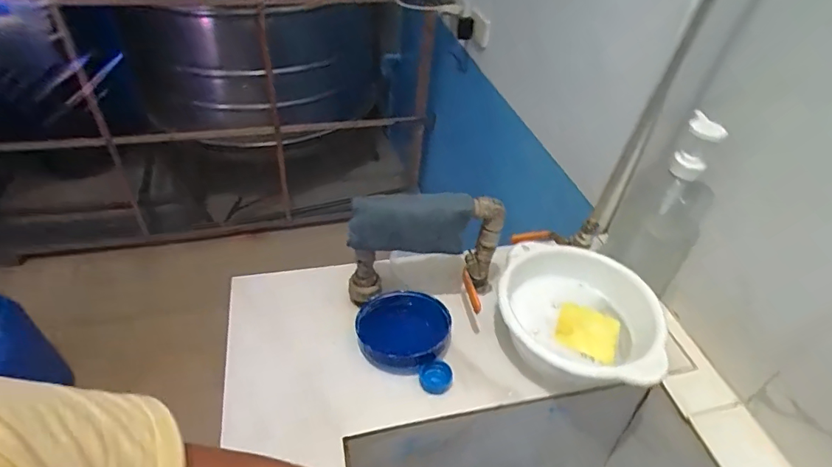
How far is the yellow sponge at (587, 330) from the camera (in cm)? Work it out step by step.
Edges: (556, 320), (617, 345)
True size ≈ 8.5 cm
Apparent size = √((617 − 556)² + (345 − 320)²) = 66 px
Focal length ≈ 470 px
Distance from the camera = focal length × true size / apparent size = 470 × 8.5 / 66 = 60.5 cm
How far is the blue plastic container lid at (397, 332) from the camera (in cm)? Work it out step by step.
Edges: (355, 331), (451, 331)
True size ≈ 12.7 cm
Apparent size = 451 − 355 = 96 px
Distance from the camera = focal length × true size / apparent size = 470 × 12.7 / 96 = 62.2 cm
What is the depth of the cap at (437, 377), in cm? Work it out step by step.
Edges: (436, 358), (436, 395)
True size ≈ 4.5 cm
Apparent size = 395 − 358 = 37 px
Distance from the camera = focal length × true size / apparent size = 470 × 4.5 / 37 = 57.2 cm
